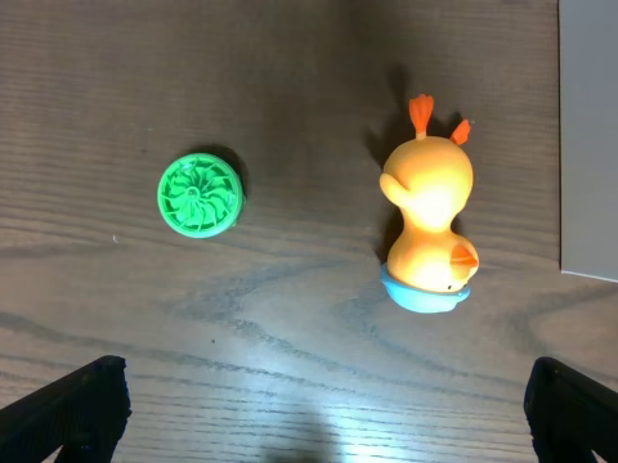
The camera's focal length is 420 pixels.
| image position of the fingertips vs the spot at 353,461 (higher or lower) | Higher. |
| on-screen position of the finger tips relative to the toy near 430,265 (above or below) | Below. |
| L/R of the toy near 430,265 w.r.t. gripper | Right. |
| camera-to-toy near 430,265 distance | 23.3 cm. |
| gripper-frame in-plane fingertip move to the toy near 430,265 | Right by 6.1 cm, down by 4.7 cm. |
